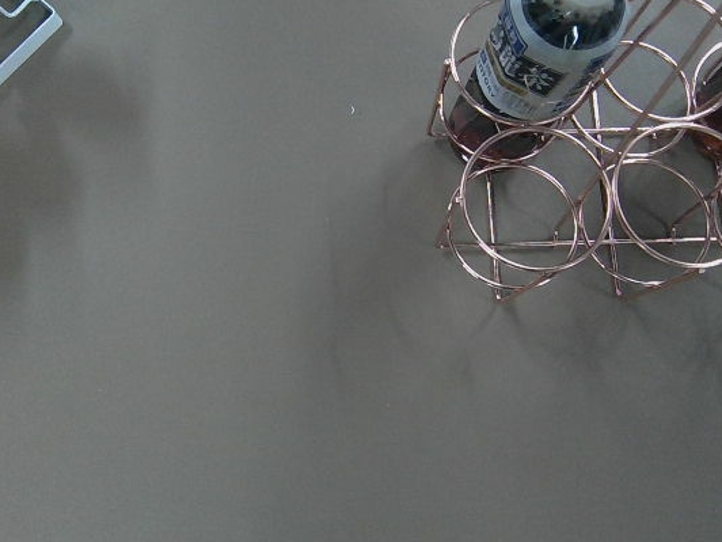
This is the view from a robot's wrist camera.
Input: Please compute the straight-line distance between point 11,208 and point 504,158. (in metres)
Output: 0.367m
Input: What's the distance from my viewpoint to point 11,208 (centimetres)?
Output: 47.5cm
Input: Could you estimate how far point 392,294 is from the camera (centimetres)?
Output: 46.3cm
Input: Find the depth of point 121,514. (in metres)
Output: 0.429m
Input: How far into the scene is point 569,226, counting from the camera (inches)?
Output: 18.7in
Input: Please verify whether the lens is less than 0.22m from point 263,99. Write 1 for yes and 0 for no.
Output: 0
